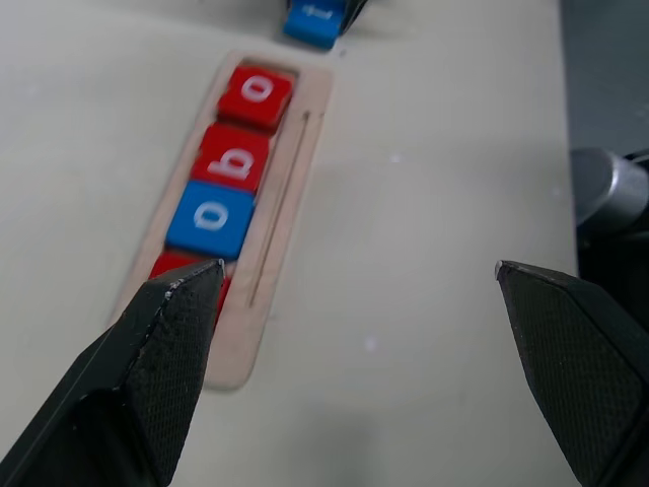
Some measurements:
Depth comparison of the spot at (82, 308) and the spot at (72, 384): the farther is the spot at (82, 308).
Between the spot at (203, 81) and the spot at (267, 199), the more distant from the lens is the spot at (203, 81).
The distance separating the spot at (149, 435) and the spot at (203, 81) is roughly 0.195m.
In this image, the depth of the spot at (149, 435) is roughly 0.063m.
From the lens, the spot at (91, 269) is about 0.170m away.
The spot at (72, 384) and the spot at (292, 69) are 0.197m apart.
